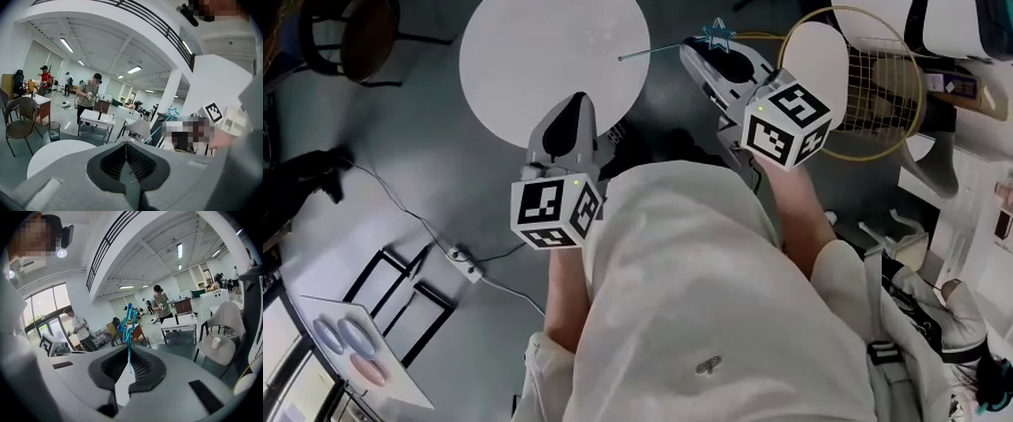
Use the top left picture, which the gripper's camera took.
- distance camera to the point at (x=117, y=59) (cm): 285.3
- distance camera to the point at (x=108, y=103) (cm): 337.9
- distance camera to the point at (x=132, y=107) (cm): 467.2
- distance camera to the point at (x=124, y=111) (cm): 416.6
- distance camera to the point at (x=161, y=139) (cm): 106.1
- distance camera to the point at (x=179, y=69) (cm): 164.3
